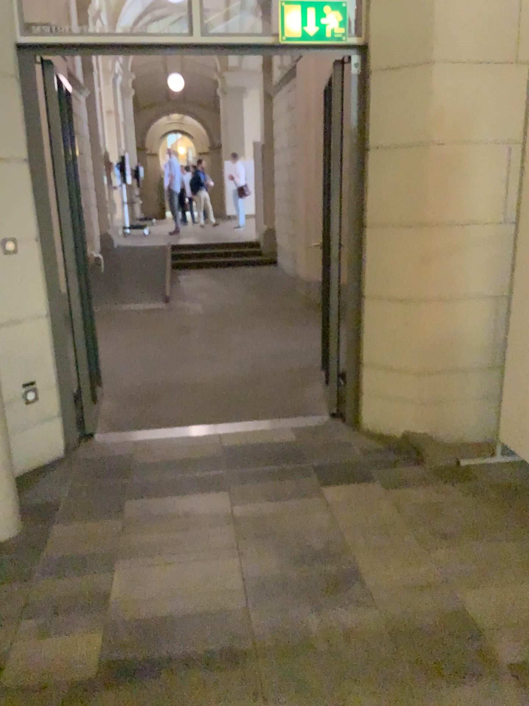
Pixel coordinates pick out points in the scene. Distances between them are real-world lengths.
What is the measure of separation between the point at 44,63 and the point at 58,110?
235 millimetres

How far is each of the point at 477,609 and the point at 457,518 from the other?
1.93 feet

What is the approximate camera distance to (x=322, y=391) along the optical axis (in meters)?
4.26

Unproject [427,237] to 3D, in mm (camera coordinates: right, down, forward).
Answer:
(874, -577, 3176)

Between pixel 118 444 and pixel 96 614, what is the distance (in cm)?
147

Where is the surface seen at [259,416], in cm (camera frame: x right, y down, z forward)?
(-3, 46, 388)

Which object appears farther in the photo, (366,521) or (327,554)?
(366,521)

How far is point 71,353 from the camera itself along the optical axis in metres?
3.44

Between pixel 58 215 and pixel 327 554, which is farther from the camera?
pixel 58 215

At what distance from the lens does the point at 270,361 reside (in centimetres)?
499

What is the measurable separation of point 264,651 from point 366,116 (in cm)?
264

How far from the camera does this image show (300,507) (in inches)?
109

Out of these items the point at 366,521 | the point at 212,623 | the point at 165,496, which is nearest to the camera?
the point at 212,623

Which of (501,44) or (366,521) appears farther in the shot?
(501,44)

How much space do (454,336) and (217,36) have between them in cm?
204

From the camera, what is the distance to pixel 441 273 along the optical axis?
3223mm

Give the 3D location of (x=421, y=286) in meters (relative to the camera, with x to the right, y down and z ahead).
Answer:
(0.86, -0.32, 3.25)

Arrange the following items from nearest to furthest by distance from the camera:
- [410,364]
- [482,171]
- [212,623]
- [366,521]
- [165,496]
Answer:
[212,623] → [366,521] → [165,496] → [482,171] → [410,364]

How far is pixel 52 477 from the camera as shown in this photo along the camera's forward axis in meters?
3.10

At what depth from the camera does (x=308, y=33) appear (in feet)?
10.1

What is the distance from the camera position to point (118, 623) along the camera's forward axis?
2.06 metres

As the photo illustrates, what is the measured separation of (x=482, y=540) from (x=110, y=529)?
5.22ft

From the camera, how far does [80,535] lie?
102 inches
